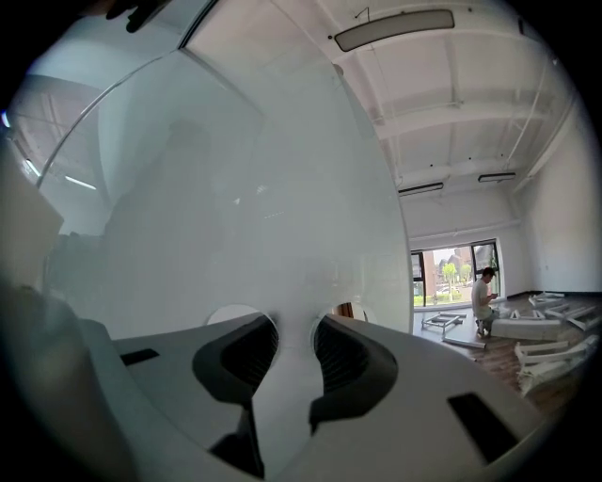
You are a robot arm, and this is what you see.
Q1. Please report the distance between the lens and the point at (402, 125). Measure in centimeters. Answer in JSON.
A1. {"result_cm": 166.6}

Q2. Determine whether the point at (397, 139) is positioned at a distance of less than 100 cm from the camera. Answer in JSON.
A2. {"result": false}

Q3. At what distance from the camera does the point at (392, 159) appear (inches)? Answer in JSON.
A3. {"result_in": 94.9}

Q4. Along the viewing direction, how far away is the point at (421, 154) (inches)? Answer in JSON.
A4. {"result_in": 83.4}

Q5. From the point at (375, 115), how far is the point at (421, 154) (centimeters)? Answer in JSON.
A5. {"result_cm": 133.5}

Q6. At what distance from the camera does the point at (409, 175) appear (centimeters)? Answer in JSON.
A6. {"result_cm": 263.5}

